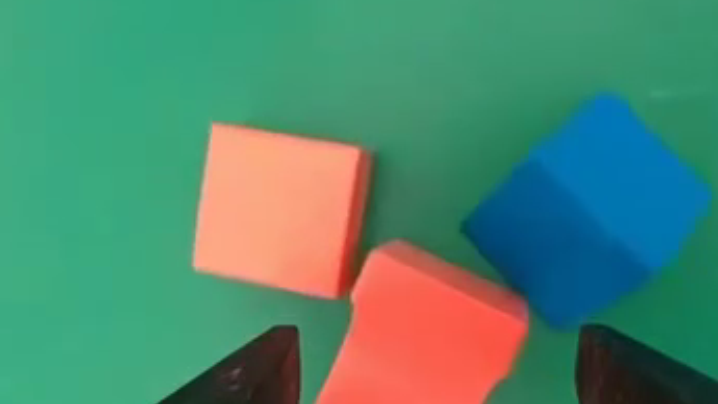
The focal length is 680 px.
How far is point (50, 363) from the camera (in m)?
0.150
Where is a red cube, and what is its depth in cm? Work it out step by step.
Position in the image: (279, 211)
Opposite edges: (268, 285), (294, 133)
Span in the image = √((294 - 268)² + (285 - 133)²) = 154 px
Actual span ≈ 2.9 cm
Distance = focal length · actual span / span in the image = 680 · 2.9 / 154 = 12.8 cm
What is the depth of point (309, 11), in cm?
13.5
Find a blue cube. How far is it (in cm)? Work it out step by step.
Position in the image: (587, 211)
Opposite edges: (517, 289), (662, 143)
Span in the image = √((662 - 517)² + (289 - 143)²) = 206 px
Actual span ≈ 3.7 cm
Distance = focal length · actual span / span in the image = 680 · 3.7 / 206 = 12.2 cm
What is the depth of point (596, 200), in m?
0.118
